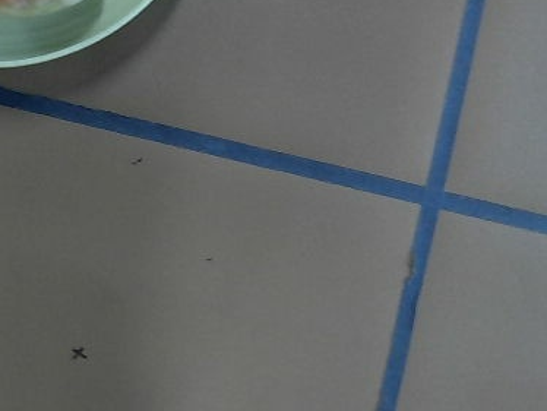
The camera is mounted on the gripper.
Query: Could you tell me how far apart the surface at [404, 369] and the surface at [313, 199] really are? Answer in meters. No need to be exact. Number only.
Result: 0.10
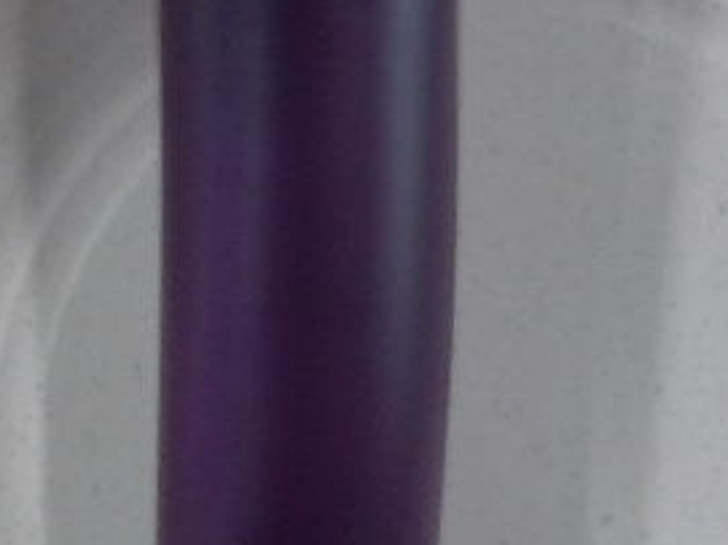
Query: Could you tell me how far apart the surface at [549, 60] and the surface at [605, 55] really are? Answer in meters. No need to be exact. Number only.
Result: 0.01
